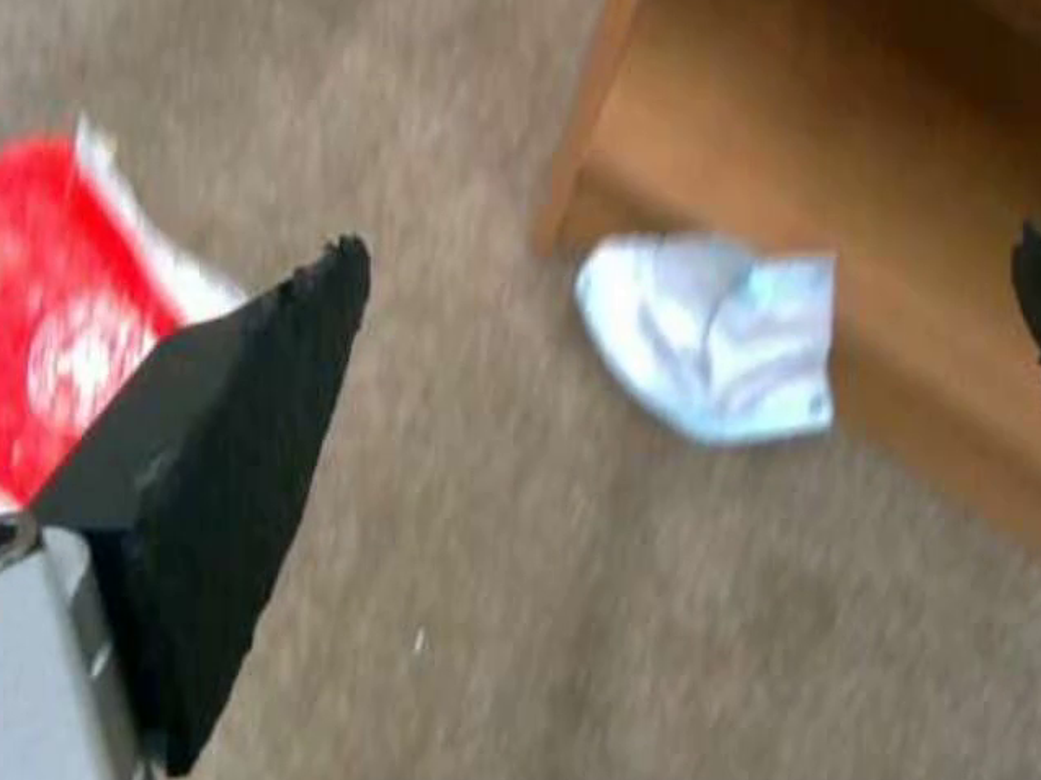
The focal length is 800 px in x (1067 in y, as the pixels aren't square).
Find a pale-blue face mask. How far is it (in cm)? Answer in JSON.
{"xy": [711, 339], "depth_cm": 41.0}
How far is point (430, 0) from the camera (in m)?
0.50
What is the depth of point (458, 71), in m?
0.48
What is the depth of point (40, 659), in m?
0.06
